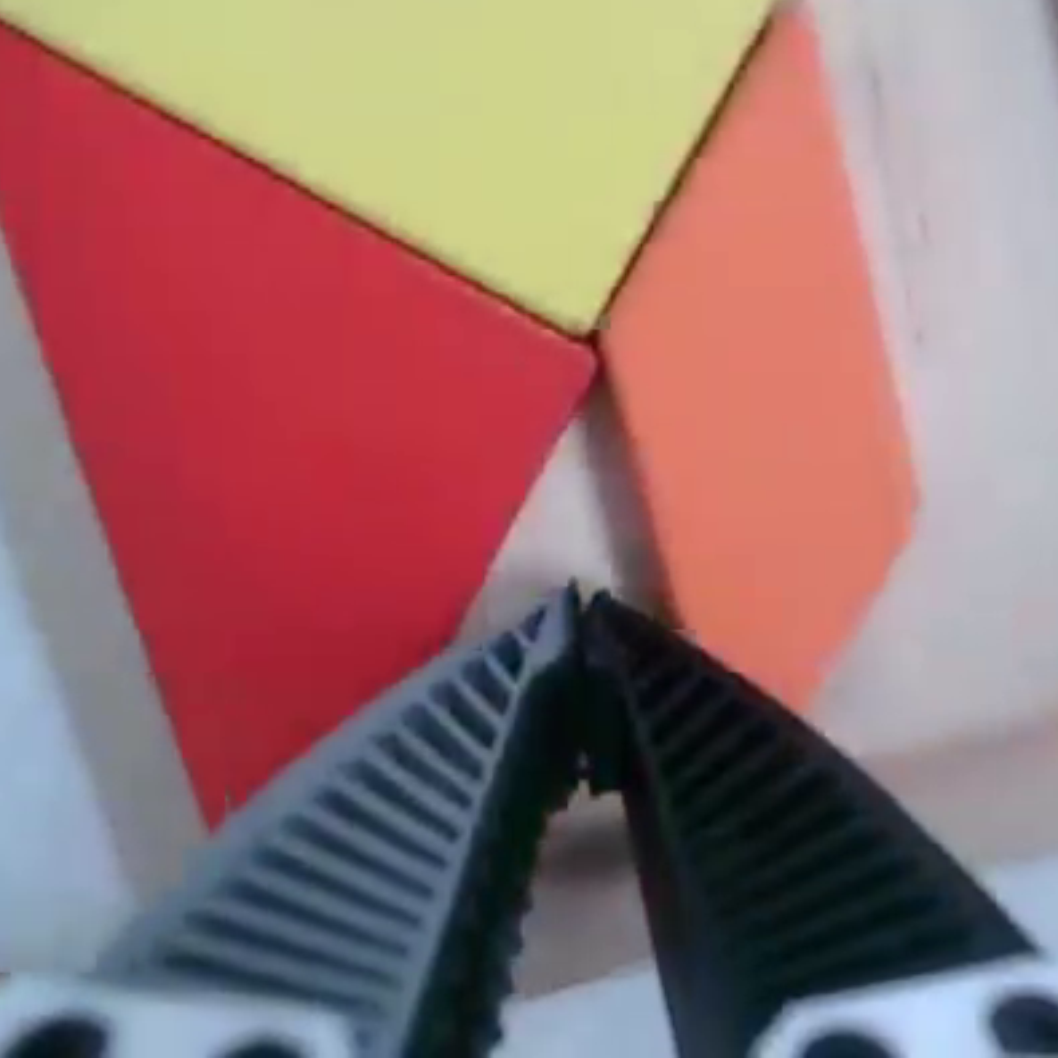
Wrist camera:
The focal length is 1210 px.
Q1. Which vertical direction in the frame gets the big red triangle at (250, 467) over to the big yellow triangle at (470, 14)?
A1. up

Q2. Taking the big yellow triangle at (470, 14) as the reference point, is the big red triangle at (250, 467) to the right or to the left in the picture?
A2. left

Q3. Does the orange parallelogram need to be pushed right or left to be horizontally centred in the photo?
A3. left

Q4. At a 0.05 m opening, is the orange parallelogram narrow enough for the gripper fingers? Answer yes or no.
A4. Yes

Q5. Which vertical direction in the frame gets the big yellow triangle at (470, 14) over to the orange parallelogram?
A5. down

